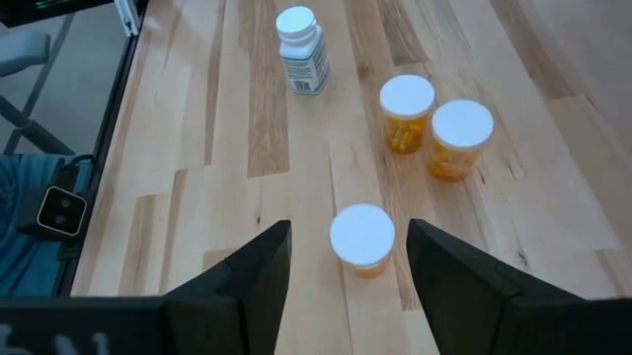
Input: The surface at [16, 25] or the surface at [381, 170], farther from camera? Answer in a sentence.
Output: Comparing how far the surface at [16, 25] and the surface at [381, 170] are from the camera, the farther is the surface at [16, 25].
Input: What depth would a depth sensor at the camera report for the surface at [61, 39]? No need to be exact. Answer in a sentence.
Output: The surface at [61, 39] has a depth from the camera of 55 centimetres.
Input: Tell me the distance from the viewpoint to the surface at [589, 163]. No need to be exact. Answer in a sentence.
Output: From where the picture was taken, the surface at [589, 163] is about 28 centimetres away.
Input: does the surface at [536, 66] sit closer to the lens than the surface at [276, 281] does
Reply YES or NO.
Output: NO
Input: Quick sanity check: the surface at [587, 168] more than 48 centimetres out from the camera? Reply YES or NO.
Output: NO
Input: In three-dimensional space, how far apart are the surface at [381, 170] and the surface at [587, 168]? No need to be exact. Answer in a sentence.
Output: The 3D distance between the surface at [381, 170] and the surface at [587, 168] comes to 18 centimetres.
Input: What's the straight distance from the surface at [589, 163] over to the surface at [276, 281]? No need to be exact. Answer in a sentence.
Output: The distance from the surface at [589, 163] to the surface at [276, 281] is 32 centimetres.
